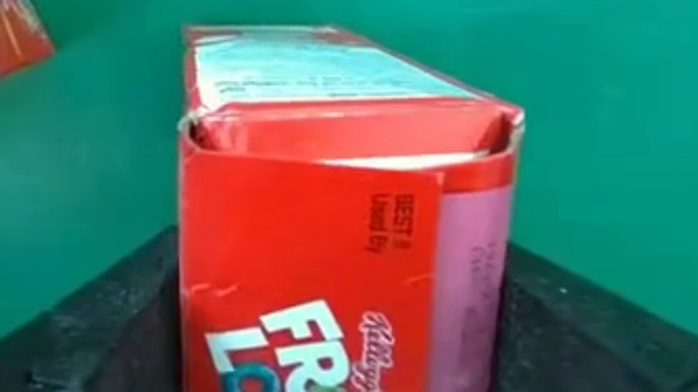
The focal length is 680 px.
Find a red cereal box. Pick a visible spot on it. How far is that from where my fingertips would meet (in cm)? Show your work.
Where the fingertips would meet: pixel (327, 253), depth ≈ 11.0 cm
Red cereal box: pixel (349, 153), depth ≈ 7.8 cm
Forward = object depth - fingertip depth = 7.8 - 11.0 = -3.2 cm
Right of the fingertips ≈ 0.0 cm
Down from the fingertips ≈ -1.7 cm
Distance = √(forward² + right² + down²) = √((-3.2)² + 0.0² + (-1.7)²) = 3.6 cm
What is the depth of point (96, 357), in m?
0.06
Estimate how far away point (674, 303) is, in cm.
22.3
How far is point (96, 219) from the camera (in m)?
0.22
